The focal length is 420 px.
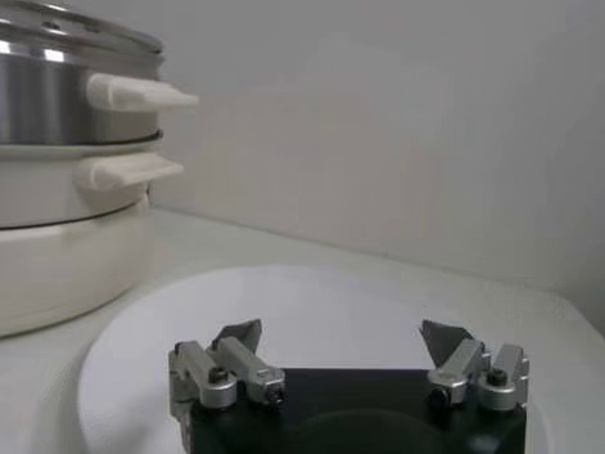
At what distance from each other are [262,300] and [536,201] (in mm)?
379

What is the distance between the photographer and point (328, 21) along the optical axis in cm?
55.1

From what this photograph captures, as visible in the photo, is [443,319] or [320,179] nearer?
[443,319]

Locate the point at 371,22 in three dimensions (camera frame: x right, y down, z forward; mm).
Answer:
(88, -259, 530)

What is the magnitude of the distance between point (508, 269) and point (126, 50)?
519mm

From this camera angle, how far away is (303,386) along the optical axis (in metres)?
0.157

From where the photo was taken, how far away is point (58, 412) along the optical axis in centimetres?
26.6

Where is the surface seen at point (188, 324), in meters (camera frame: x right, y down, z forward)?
(-0.095, 0.081, 0.355)

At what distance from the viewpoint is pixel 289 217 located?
62.6cm

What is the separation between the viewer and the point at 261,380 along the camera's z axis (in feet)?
0.488

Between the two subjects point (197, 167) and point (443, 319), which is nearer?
point (443, 319)

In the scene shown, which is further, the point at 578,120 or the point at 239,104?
the point at 239,104

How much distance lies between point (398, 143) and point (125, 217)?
35.3 centimetres

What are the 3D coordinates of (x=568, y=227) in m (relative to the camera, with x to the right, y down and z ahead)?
(0.348, 0.000, 0.531)

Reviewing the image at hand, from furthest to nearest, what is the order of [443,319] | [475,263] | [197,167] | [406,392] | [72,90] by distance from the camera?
[197,167], [475,263], [443,319], [72,90], [406,392]

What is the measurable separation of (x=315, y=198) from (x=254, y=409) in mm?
476

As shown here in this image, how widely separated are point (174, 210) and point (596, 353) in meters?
0.588

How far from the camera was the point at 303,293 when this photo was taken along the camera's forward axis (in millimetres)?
429

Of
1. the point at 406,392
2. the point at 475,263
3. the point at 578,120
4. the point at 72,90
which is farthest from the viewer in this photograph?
the point at 475,263

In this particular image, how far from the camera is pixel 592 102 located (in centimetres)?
48.4

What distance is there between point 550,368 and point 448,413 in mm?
311

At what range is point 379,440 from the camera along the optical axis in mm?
128

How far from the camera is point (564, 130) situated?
1.641 feet
